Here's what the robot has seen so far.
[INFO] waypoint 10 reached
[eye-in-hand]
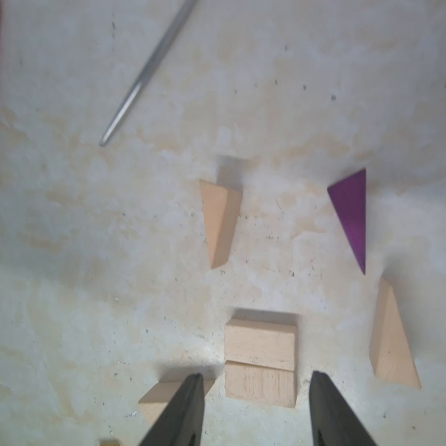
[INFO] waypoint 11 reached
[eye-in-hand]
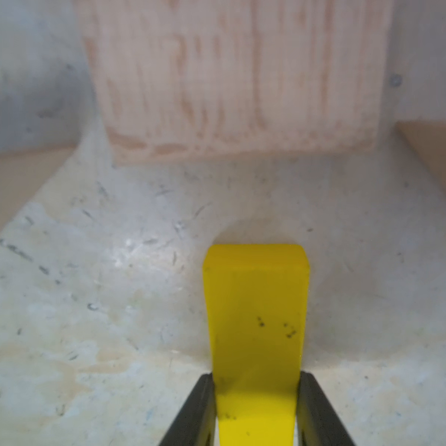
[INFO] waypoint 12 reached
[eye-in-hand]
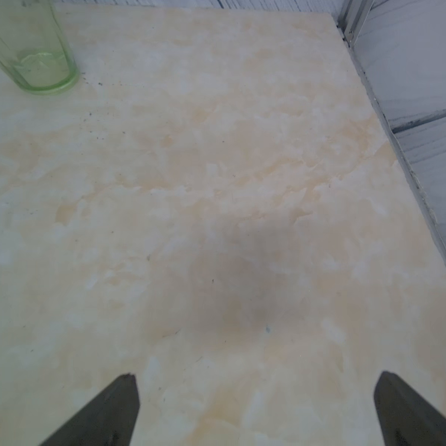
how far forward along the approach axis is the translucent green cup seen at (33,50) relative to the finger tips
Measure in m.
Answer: 0.198
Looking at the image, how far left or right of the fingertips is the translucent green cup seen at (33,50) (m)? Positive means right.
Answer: -0.201
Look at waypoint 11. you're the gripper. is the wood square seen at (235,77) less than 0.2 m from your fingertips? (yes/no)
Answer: yes
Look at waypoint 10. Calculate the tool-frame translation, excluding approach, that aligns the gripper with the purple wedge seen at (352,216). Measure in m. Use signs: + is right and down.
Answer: [0.058, -0.023]
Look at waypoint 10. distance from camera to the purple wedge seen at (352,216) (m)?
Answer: 0.159
